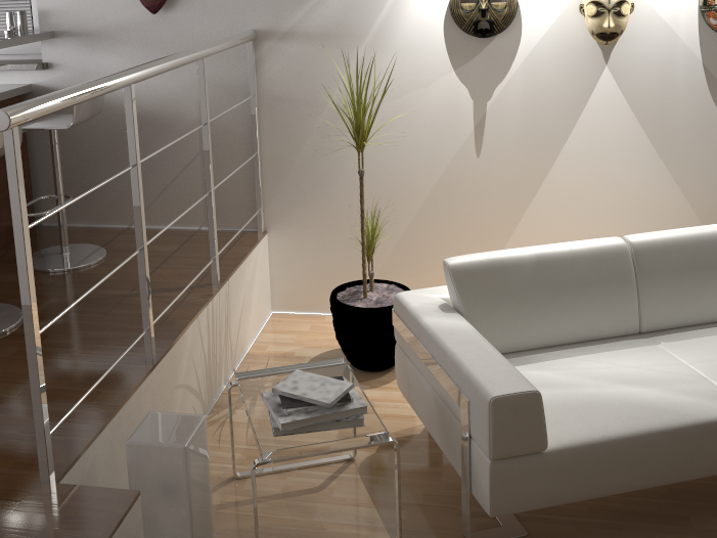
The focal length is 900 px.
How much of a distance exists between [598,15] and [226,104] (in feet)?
6.09

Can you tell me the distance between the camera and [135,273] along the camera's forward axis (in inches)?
162

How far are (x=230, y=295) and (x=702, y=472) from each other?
2049mm

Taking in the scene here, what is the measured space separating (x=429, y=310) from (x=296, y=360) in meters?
1.16

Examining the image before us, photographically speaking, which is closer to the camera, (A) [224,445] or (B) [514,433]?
(B) [514,433]

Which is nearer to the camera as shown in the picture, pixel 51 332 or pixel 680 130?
pixel 51 332

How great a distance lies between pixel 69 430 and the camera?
2819mm

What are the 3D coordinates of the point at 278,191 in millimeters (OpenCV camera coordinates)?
(-411, -397, 4602)

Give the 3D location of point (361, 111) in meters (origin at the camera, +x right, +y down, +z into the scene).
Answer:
(0.02, -0.70, 3.94)

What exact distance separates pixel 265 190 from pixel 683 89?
208 cm

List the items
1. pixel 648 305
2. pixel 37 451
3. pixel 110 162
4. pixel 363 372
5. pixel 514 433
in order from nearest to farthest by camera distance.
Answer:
pixel 37 451, pixel 514 433, pixel 648 305, pixel 363 372, pixel 110 162

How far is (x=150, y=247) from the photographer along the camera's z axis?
4481mm

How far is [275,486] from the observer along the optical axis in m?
3.34

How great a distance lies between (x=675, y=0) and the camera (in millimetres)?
3986

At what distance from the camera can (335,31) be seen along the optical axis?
427cm

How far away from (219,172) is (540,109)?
165 centimetres

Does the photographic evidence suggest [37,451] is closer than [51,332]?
Yes

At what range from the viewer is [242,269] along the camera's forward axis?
14.0 ft

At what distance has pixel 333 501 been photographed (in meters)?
3.25

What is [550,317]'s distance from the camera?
11.1 feet

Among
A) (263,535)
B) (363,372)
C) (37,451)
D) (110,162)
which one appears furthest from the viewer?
(110,162)

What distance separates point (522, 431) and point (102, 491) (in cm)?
120

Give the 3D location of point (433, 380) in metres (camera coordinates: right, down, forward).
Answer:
(0.25, 0.37, 3.16)
